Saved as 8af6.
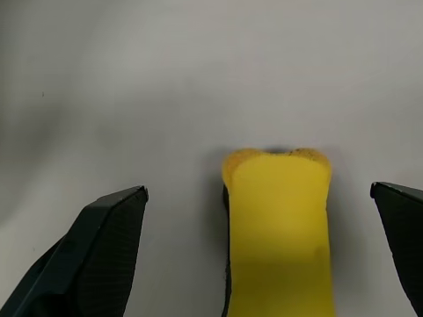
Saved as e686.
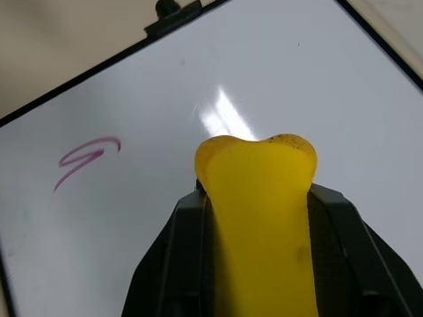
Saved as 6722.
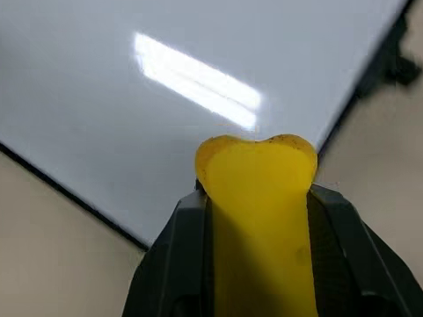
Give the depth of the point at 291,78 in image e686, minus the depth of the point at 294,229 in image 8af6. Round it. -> 5 cm
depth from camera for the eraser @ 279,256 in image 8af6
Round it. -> 11 cm
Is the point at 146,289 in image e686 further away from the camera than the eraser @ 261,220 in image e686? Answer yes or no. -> No
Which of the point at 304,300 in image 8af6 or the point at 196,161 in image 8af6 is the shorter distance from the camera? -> The point at 304,300 in image 8af6
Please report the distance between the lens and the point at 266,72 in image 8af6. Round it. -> 16 cm
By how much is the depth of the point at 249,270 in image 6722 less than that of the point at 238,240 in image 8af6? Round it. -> 3 cm
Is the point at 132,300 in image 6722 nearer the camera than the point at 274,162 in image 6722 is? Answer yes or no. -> Yes
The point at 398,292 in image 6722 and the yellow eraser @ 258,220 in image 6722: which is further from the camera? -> The yellow eraser @ 258,220 in image 6722
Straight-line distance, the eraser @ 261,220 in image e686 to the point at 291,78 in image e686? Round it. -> 9 cm
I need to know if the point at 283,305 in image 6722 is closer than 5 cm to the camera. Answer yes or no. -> No
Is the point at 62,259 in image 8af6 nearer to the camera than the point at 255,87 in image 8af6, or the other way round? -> The point at 62,259 in image 8af6
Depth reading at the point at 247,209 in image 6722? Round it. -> 9 cm
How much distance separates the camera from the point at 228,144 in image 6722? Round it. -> 10 cm
